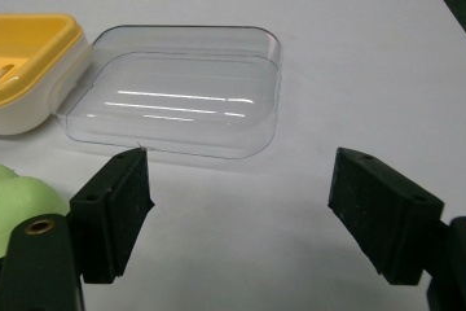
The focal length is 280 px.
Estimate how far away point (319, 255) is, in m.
0.113
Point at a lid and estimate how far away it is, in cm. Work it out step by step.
Location: (175, 93)
Endpoints: (83, 76), (277, 96)
Apparent span = √((277 − 83)² + (96 − 76)²) = 195 px
Physical span ≈ 13.4 cm
Distance from the camera = focal length × physical span ÷ apparent span = 280 × 13.4 ÷ 195 = 19.2 cm
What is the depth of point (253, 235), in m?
0.121
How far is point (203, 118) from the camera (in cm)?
16.7
